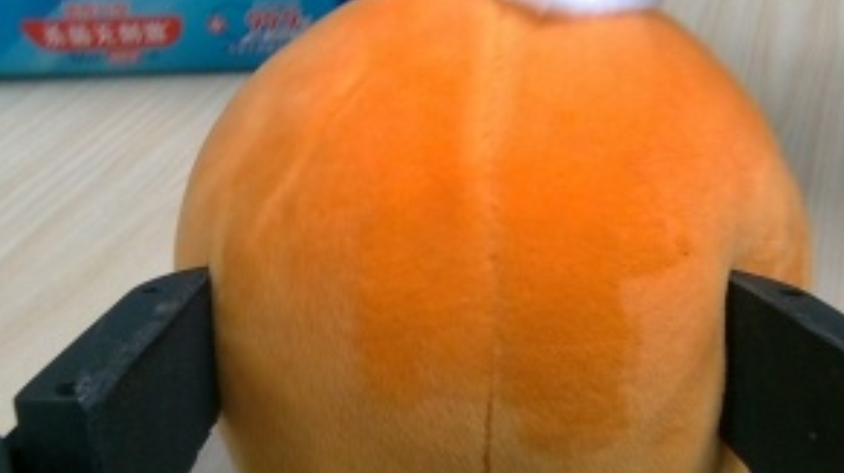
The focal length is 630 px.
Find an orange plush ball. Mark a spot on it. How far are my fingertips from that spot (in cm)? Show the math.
Where the fingertips would meet: at (456, 303), depth: about 11.4 cm
Orange plush ball: at (485, 291), depth: about 7.2 cm
Ahead = object depth - fingertip depth = 7.2 - 11.4 = -4.2 cm
Right of the fingertips: about 0.0 cm
Down from the fingertips: about -0.4 cm
Distance = sqrt(ahead^2 + right^2 + down^2) = sqrt((-4.2)^2 + 0.0^2 + (-0.4)^2) = 4.2 cm
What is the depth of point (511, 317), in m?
0.072
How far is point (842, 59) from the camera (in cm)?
28.5
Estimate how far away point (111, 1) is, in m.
0.237
